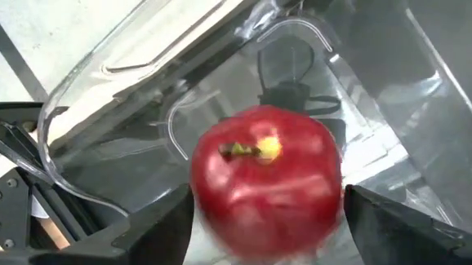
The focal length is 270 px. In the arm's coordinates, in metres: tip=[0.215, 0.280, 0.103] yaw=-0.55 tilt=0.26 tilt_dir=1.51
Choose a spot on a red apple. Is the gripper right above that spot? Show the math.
Red apple: pixel (264, 187)
Spot straight below the gripper: (270, 195)
Gap right in the image ≈ -0.002 m
Gap up in the image ≈ 0.008 m
Image right, in the arm's axes = (cos(yaw), sin(yaw)) = (cos(-0.55), sin(-0.55)) = (0.853, -0.523)
Image up, in the arm's axes = (-sin(yaw), cos(yaw)) = (0.523, 0.853)
Move = gap right × image right + gap up × image up = -0.002 × (0.853, -0.523) + 0.008 × (0.523, 0.853) = (0.002, 0.008) m
New position = tip + move = (0.215, 0.280) + (0.002, 0.008) = (0.217, 0.288) m
Distance to move = √(0.002² + 0.008²) = 0.008 m
Lined up (within 0.02 m)? 0.008 < 0.02, so yes
